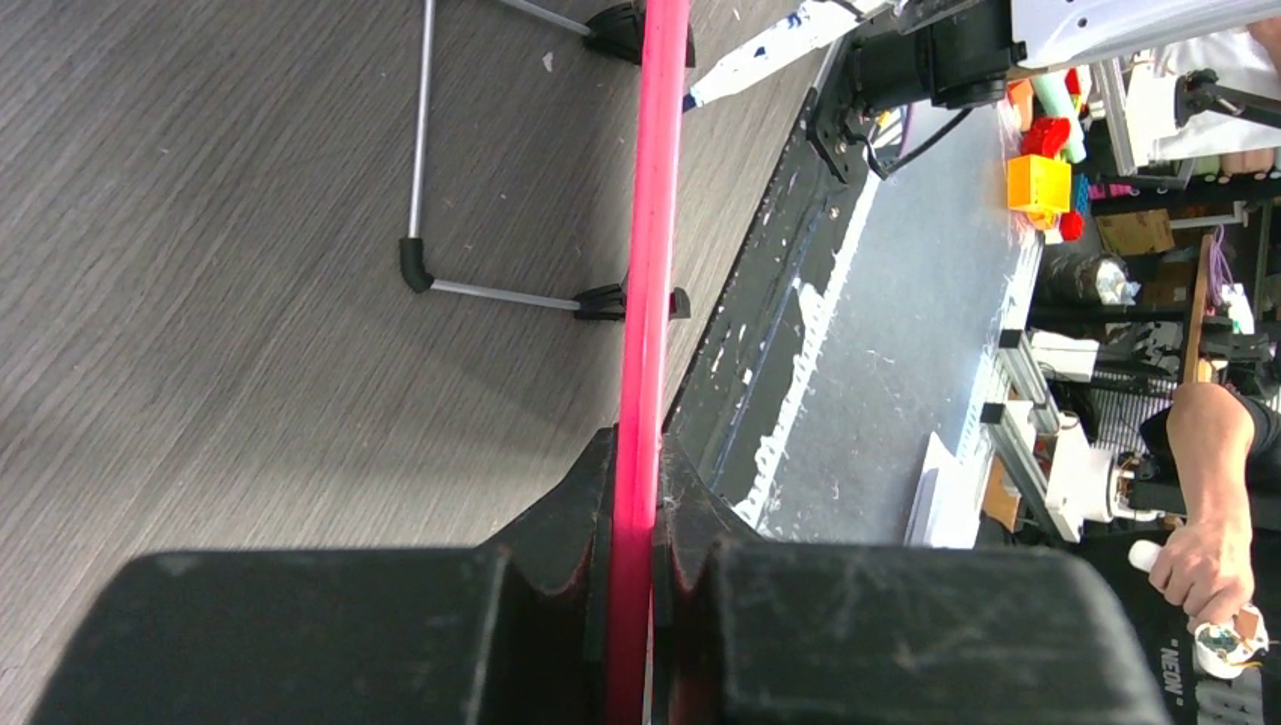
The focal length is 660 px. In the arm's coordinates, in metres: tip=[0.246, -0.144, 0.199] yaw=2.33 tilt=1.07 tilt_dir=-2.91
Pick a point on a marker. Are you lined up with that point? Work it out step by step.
Marker: at (811, 29)
Spot straight below the gripper: (346, 402)
Error right in the picture ≈ 0.022 m
Error up in the picture ≈ 0.090 m
Picture right, in the arm's axes = (cos(yaw), sin(yaw)) = (cos(2.33), sin(2.33)) = (-0.688, 0.725)
Picture up, in the arm's axes = (-sin(yaw), cos(yaw)) = (-0.725, -0.688)
Move = error right * picture right + error up * picture up = 0.022 * (-0.688, 0.725) + 0.090 * (-0.725, -0.688) = (-0.080, -0.046) m
Goal = tip + move = (0.246, -0.144) + (-0.080, -0.046) = (0.166, -0.190) m
Distance to move = sqrt((-0.080)^2 + (-0.046)^2) = 0.092 m
Lined up (within 0.02 m)? 0.092 >= 0.02, so no
